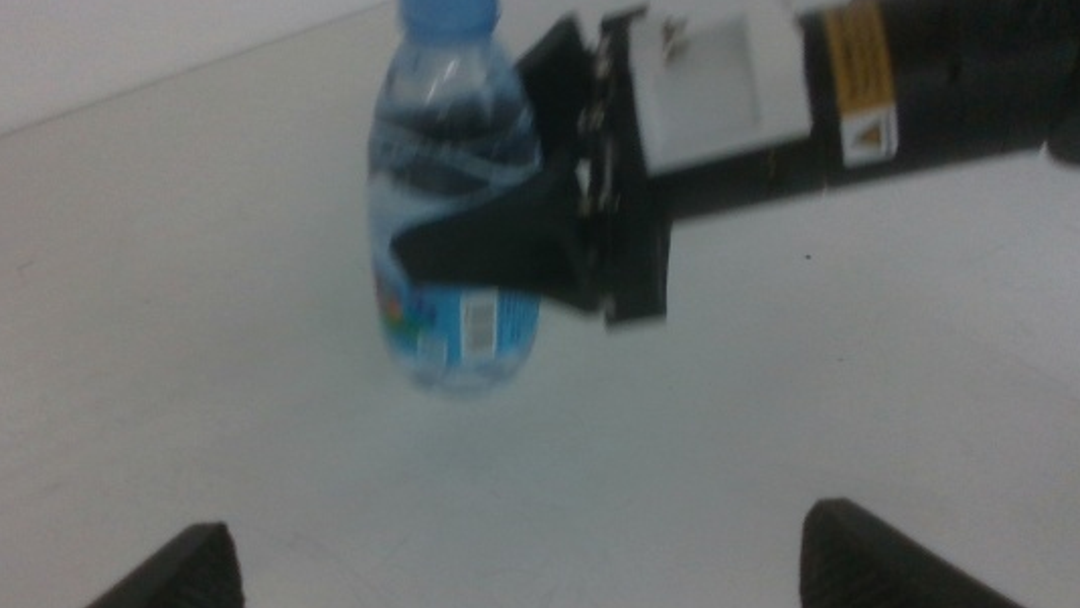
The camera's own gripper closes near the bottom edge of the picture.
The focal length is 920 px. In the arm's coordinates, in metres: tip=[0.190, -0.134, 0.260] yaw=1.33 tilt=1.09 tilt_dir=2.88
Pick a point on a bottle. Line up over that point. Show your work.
Bottle: at (456, 201)
Spot straight below the gripper: below the picture
Gap right in the picture: about -0.015 m
Gap up in the picture: about 0.169 m
Picture right, in the arm's axes = (cos(yaw), sin(yaw)) = (cos(1.33), sin(1.33)) = (0.238, 0.971)
Picture up, in the arm's axes = (-sin(yaw), cos(yaw)) = (-0.971, 0.238)
Move = gap right * picture right + gap up * picture up = -0.015 * (0.238, 0.971) + 0.169 * (-0.971, 0.238) = (-0.168, 0.026) m
Goal = tip + move = (0.190, -0.134) + (-0.168, 0.026) = (0.022, -0.108) m
Distance to move = sqrt((-0.168)^2 + 0.026^2) = 0.170 m
Lined up before moving (within 0.02 m)? 0.170 >= 0.02, so no
